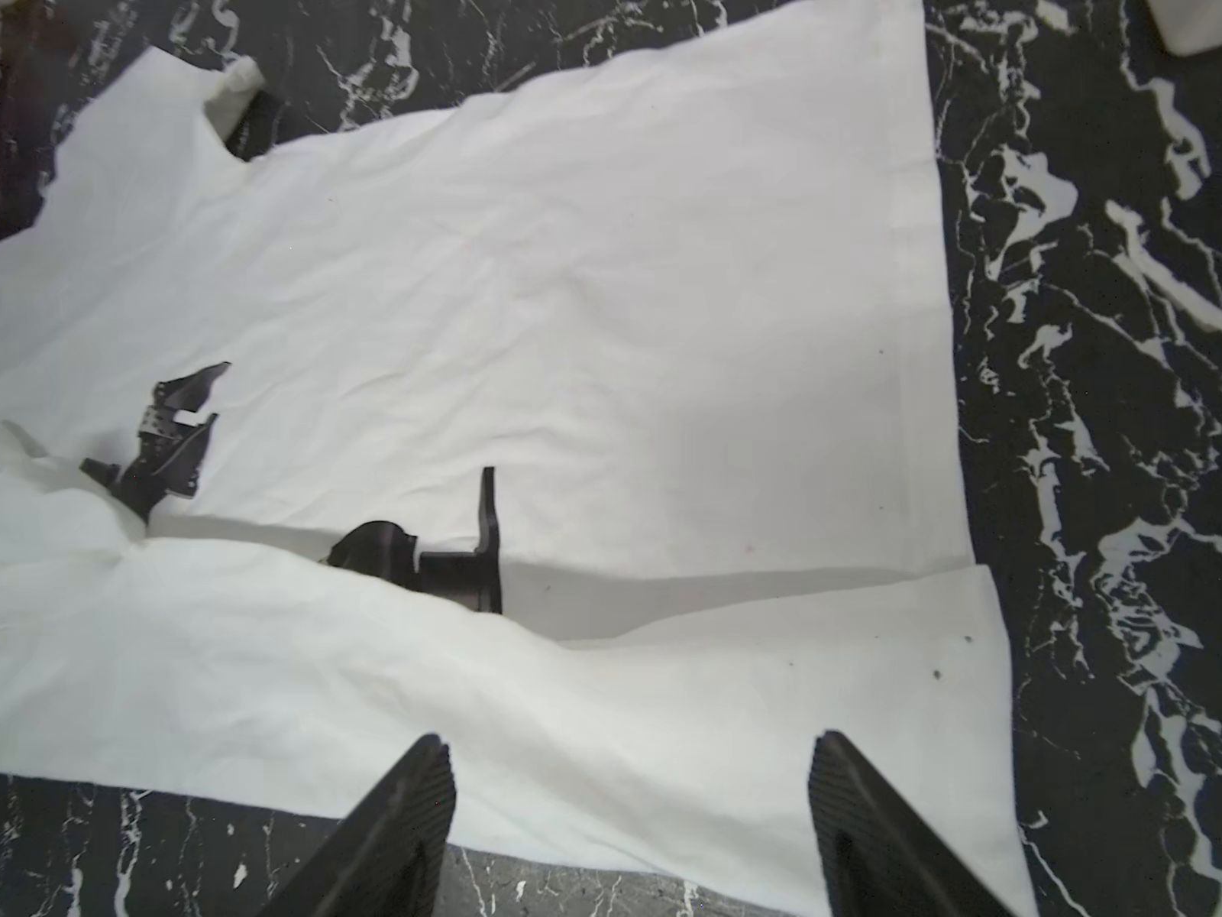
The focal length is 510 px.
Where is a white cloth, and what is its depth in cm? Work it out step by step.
Pixel: (606, 281)
Edges: (478, 97), (478, 847)
Size in the image = 847 - 97 = 750 px
Actual size ~ 36.3 cm
Depth = focal length * actual size / size in the image = 510 * 36.3 / 750 = 24.7 cm
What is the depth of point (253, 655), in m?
0.263
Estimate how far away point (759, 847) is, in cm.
20.0
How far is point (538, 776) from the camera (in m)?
0.224
